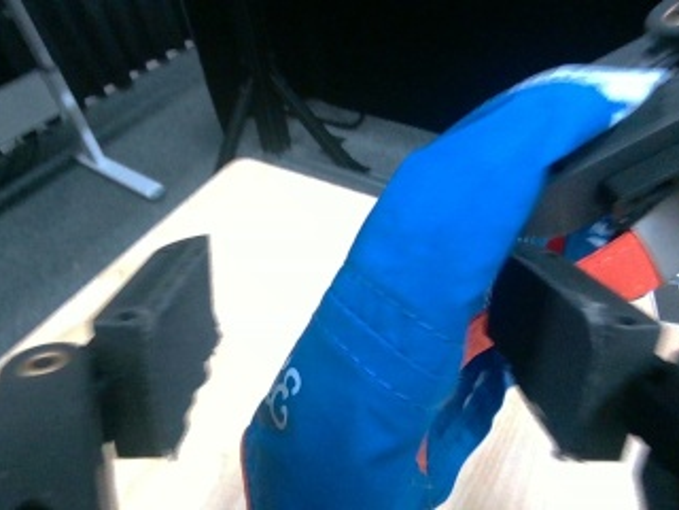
When the spot at pixel (x=219, y=113) and the spot at pixel (x=153, y=39) are compared by distance to the camera, the closer is the spot at pixel (x=219, y=113).
Comparing the spot at pixel (x=198, y=285) with the spot at pixel (x=217, y=83), the nearer to the camera is the spot at pixel (x=198, y=285).
The nearer to the camera, of the spot at pixel (x=79, y=56) and the spot at pixel (x=518, y=32), is the spot at pixel (x=518, y=32).
